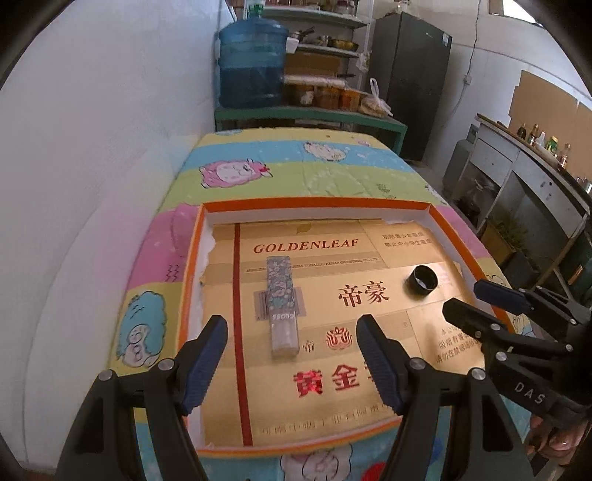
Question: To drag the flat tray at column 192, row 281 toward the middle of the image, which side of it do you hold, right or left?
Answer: Right.

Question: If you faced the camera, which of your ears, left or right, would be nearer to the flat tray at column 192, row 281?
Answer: Right.

